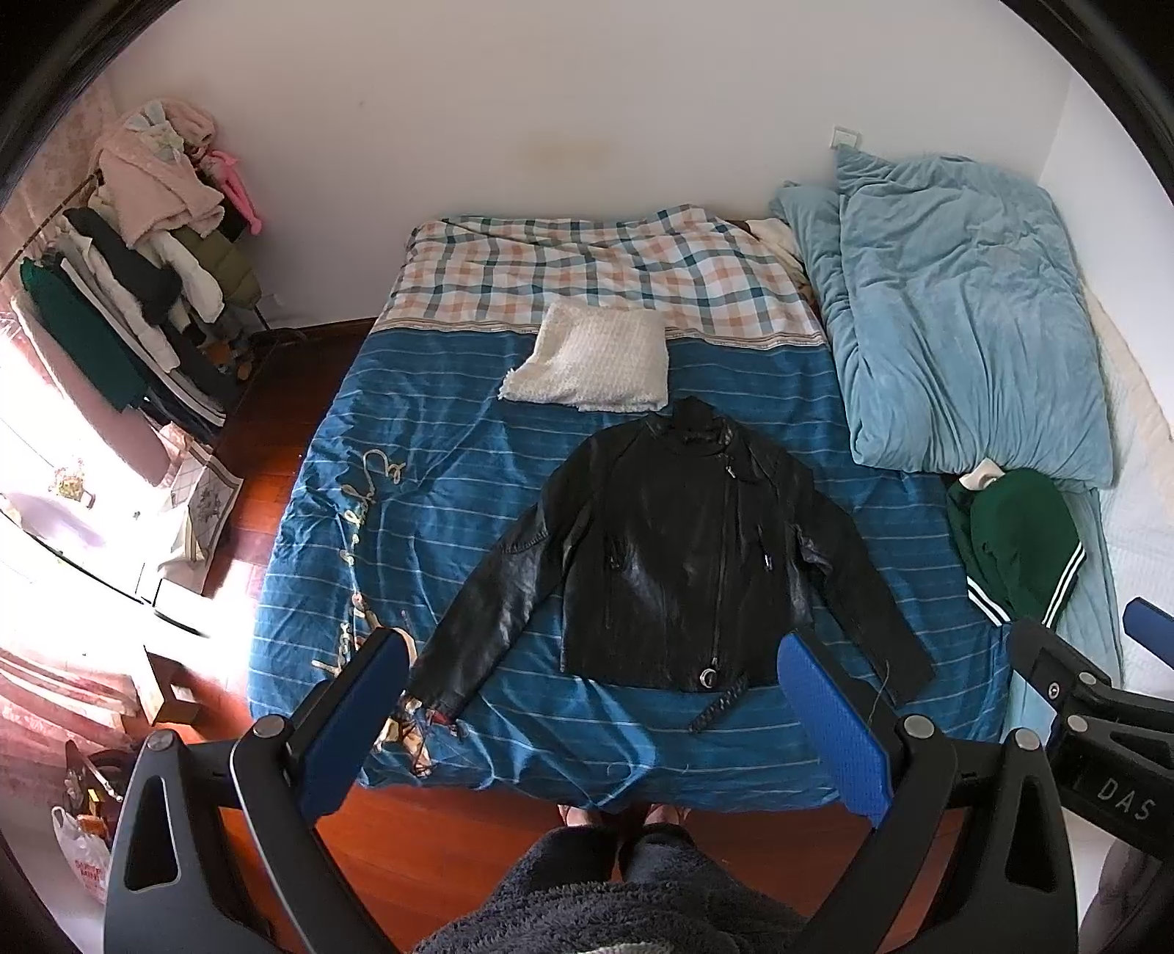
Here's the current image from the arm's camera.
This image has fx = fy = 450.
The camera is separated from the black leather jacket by 91 cm.
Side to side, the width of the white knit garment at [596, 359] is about 33 cm.
